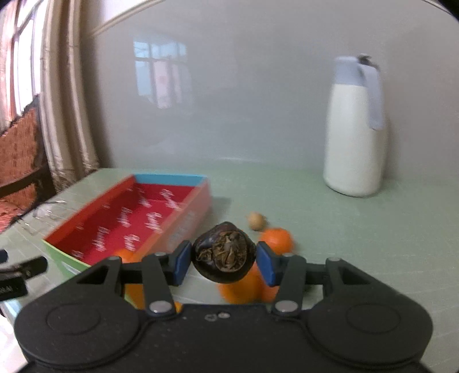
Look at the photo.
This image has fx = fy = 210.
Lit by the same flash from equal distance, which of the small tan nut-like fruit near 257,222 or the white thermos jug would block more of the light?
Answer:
The white thermos jug.
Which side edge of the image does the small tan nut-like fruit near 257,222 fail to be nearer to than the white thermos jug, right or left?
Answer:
Right.
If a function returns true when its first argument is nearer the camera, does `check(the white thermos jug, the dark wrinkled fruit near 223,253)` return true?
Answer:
No.
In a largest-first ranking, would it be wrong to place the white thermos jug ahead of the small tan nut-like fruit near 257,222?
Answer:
No.
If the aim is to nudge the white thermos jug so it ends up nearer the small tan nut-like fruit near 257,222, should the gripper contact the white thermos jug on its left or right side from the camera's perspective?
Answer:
Right.
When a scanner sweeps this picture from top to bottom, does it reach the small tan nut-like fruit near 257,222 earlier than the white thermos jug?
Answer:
No.
